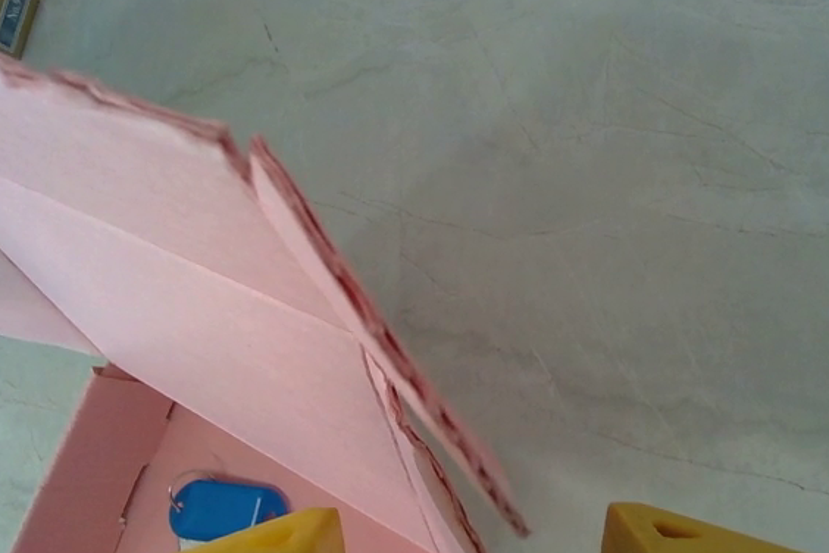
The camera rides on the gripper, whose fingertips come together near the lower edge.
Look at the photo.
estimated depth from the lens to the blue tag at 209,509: 22.0 cm
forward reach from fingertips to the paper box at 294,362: 2.0 cm
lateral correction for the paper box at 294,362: Left
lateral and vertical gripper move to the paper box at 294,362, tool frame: Left: 3.1 cm; up: 2.1 cm
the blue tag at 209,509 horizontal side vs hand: Left
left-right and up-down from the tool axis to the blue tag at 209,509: Left: 9.9 cm; down: 9.0 cm
